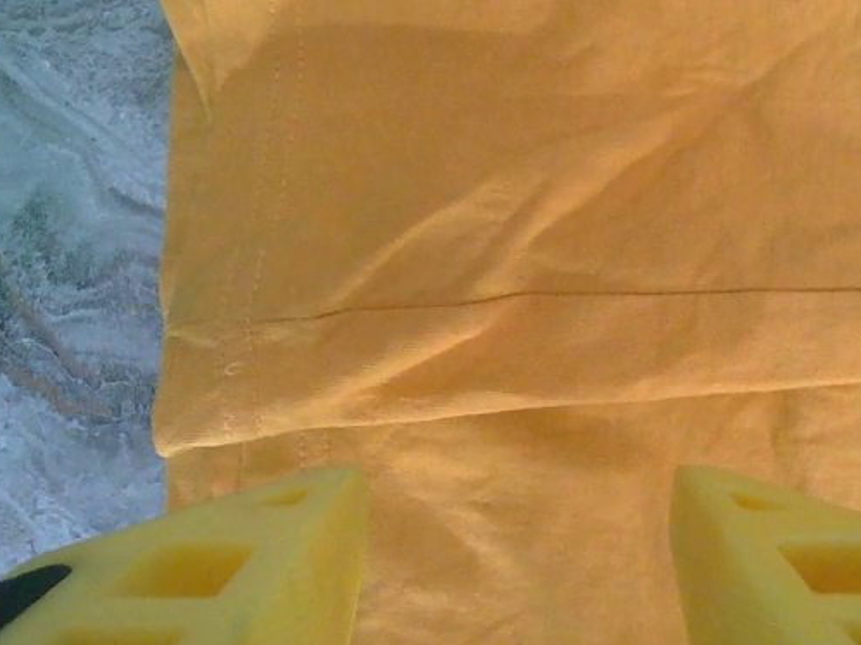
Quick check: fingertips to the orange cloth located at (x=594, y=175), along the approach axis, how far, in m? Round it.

Something like 0.09 m.

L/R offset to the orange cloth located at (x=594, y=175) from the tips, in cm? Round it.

2 cm to the right.

